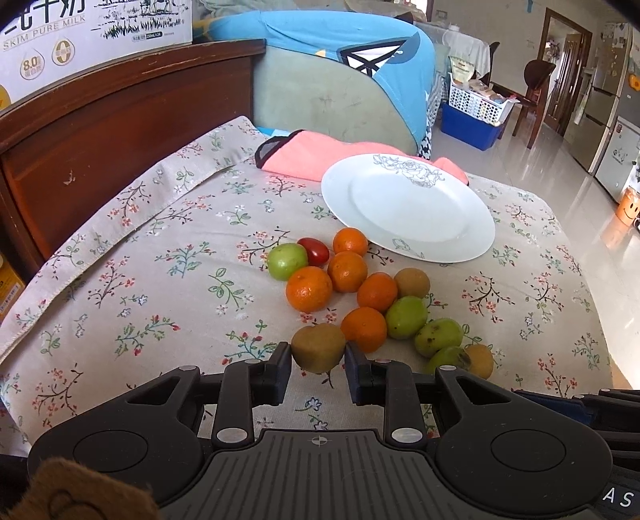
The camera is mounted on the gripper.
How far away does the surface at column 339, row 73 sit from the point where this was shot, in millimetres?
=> 417 mm
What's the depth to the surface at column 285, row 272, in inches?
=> 8.9 in
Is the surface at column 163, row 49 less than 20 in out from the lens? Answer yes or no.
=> yes
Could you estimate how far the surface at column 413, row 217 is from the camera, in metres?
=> 0.311 m
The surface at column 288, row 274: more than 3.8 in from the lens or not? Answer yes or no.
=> yes
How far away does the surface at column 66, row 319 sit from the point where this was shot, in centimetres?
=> 19.2 cm
